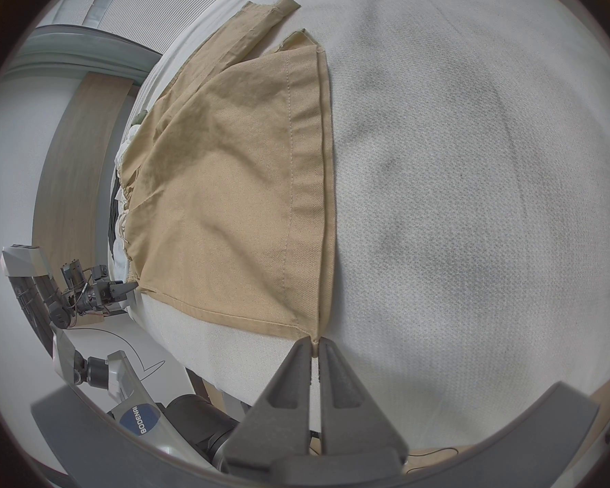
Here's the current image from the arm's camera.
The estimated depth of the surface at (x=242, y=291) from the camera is 11.7 cm.
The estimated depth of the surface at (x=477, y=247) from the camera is 5.7 cm.
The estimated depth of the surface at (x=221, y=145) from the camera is 12.1 cm.
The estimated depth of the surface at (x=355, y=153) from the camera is 8.0 cm.
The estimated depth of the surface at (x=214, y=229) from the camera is 12.9 cm.
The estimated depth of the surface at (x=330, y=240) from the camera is 8.5 cm.
